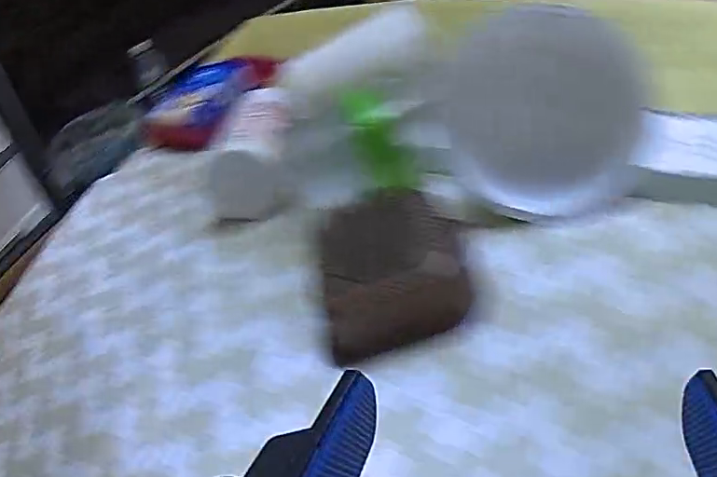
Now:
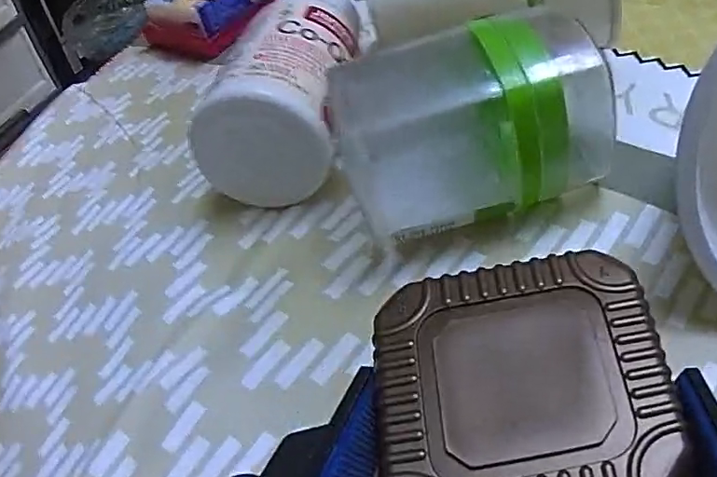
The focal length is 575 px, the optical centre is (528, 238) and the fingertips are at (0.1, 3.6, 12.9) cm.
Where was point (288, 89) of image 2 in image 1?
[262, 145]
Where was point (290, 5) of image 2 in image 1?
[251, 101]
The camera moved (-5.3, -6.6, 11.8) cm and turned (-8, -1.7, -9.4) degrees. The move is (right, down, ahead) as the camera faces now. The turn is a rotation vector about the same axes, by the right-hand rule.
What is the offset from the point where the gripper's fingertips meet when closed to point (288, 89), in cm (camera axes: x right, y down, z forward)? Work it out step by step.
Match in image 1: (262, 145)
Lens distortion: too large to triangulate
Estimated depth ≈ 15.3 cm
Right of the camera ≈ -7.0 cm
Down from the camera ≈ -4.3 cm
From the fingertips = (right, down, depth) − fingertips = (-7.0, -4.3, 15.3) − (0.1, 3.6, 12.9) = (-7.1, -7.9, 2.4) cm
If I closed now, would that point be between the fingertips? no
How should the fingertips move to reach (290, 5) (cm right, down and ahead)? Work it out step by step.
Match in image 1: (251, 101)
Lens distortion: too large to triangulate
Estimated depth ≈ 18.2 cm
Right of the camera ≈ -8.6 cm
Down from the camera ≈ -8.4 cm
From the fingertips = (right, down, depth) − fingertips = (-8.6, -8.4, 18.2) − (0.1, 3.6, 12.9) = (-8.7, -12.0, 5.3) cm
If I closed now, would that point be between the fingertips? no
